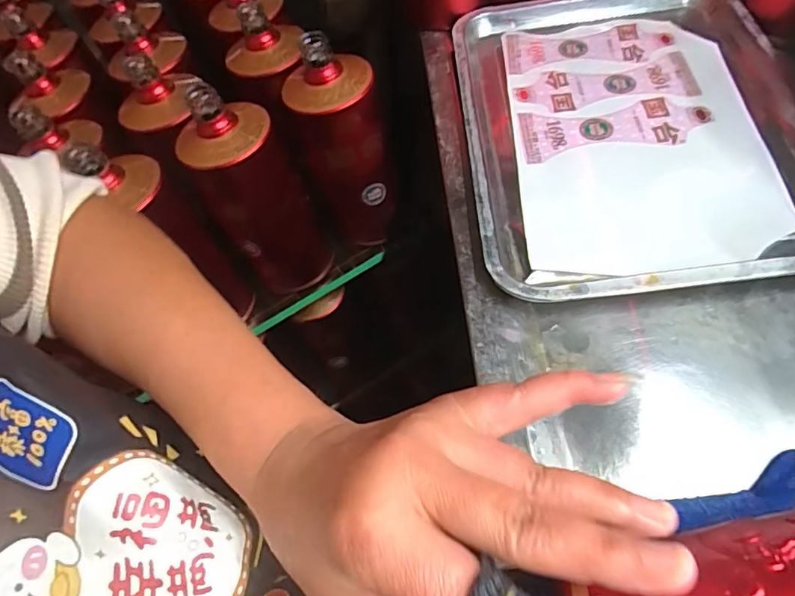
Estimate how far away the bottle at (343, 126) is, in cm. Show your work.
Endpoints: (316, 32), (358, 246)
Physical size ≈ 21.0 cm
Apparent size = √((358 - 316)² + (246 - 32)²) = 218 px
Focal length ≈ 520 px
Depth = focal length · physical size / apparent size = 520 · 21.0 / 218 = 50.1 cm
